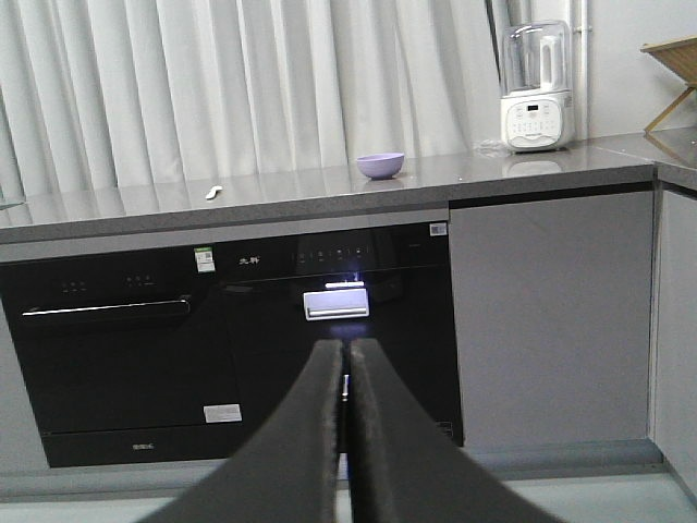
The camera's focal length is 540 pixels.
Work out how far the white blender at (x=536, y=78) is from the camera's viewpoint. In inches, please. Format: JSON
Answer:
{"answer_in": 63.9}
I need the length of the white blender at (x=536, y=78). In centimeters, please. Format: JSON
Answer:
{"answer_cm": 37.9}
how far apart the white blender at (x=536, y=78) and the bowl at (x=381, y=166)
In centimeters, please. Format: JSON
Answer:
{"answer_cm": 59.5}
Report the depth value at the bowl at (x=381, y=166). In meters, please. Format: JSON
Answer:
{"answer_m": 1.410}
